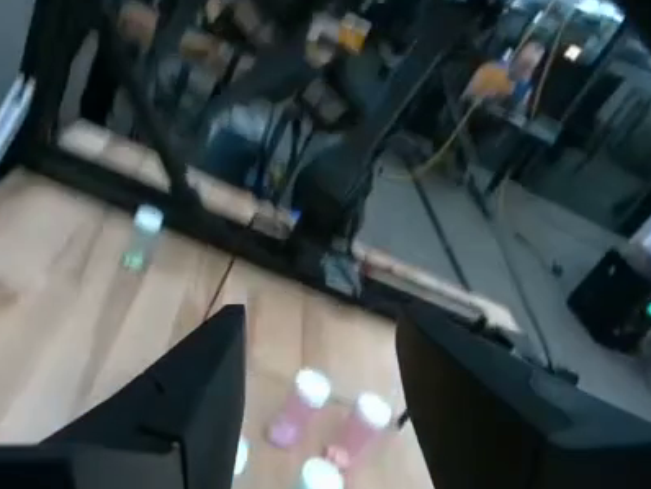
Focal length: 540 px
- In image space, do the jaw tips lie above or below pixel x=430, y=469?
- above
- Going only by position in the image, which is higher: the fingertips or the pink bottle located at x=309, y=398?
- the fingertips
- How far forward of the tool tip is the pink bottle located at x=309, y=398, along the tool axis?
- roughly 8 in
